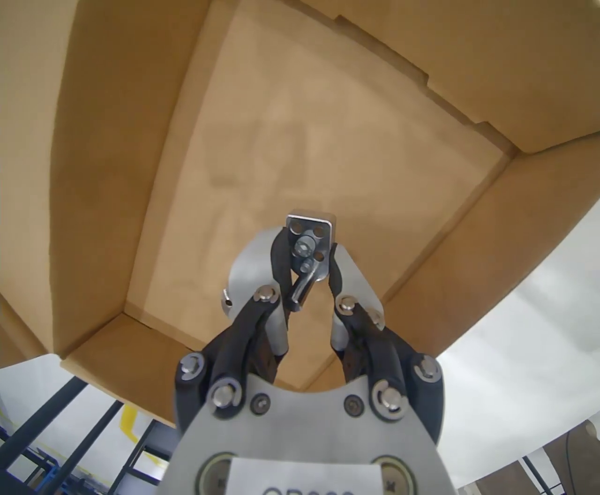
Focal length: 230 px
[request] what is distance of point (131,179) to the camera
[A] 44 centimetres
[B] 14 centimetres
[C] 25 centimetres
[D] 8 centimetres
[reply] [B] 14 centimetres
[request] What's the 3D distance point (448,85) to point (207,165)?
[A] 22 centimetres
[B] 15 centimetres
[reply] [B] 15 centimetres
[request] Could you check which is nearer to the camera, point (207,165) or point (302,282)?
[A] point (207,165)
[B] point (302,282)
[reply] [B] point (302,282)
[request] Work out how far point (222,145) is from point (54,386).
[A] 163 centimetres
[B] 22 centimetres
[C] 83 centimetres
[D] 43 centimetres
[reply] [A] 163 centimetres
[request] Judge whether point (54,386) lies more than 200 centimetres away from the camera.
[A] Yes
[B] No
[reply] [B] No
